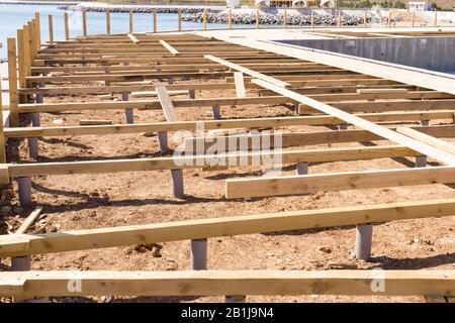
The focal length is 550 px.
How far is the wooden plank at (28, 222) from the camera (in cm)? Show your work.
Edge pixels: (41, 206), (18, 234)
True size ~ 34.4 cm
Size in pixels = sqrt((41 - 18)**2 + (234 - 206)**2) = 36 px
Distance = focal length * true size / size in pixels = 550 * 34.4 / 36 = 525.6 cm
